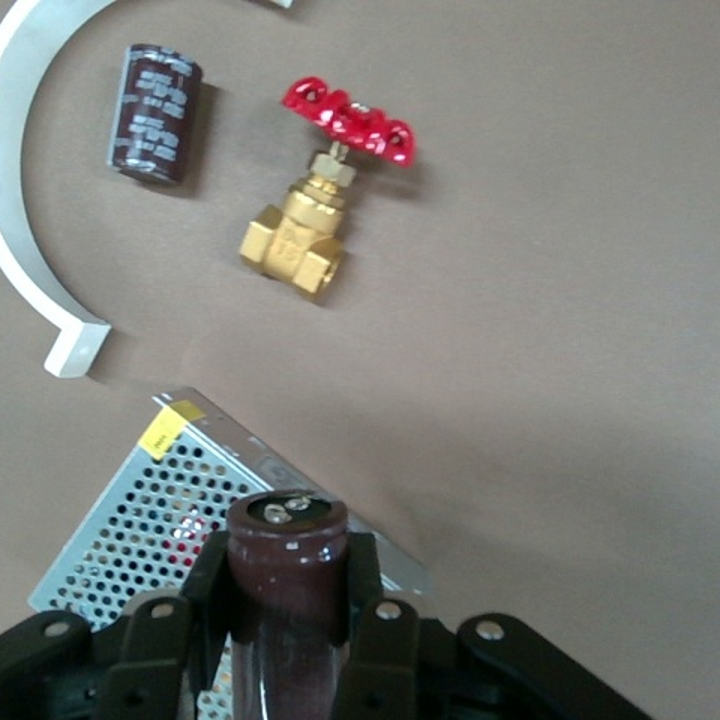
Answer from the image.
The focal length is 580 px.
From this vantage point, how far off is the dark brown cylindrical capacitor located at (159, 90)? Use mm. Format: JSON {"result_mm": 217}
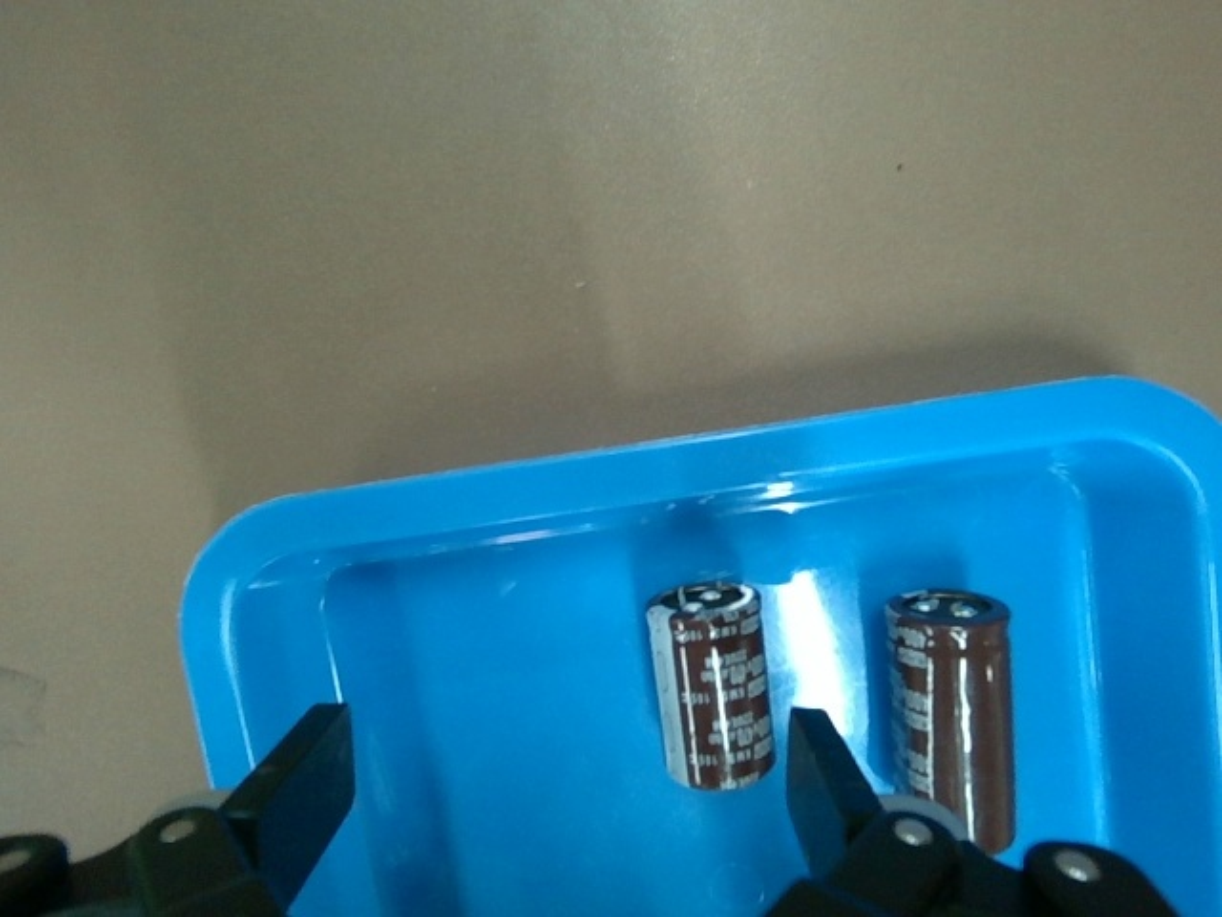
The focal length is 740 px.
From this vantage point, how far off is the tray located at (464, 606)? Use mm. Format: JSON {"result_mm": 212}
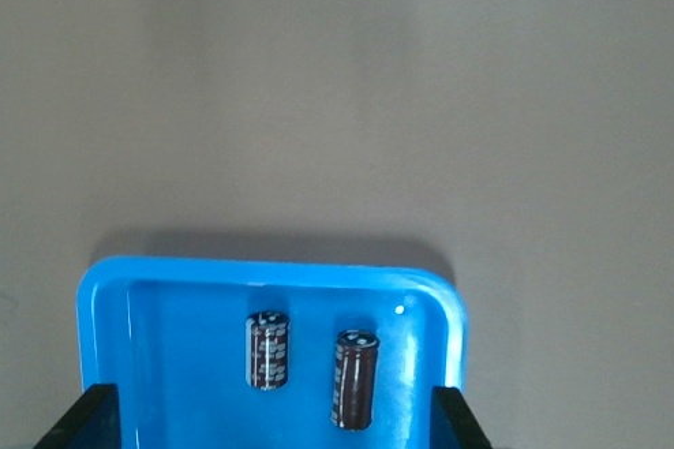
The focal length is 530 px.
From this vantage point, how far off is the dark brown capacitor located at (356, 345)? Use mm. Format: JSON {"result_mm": 348}
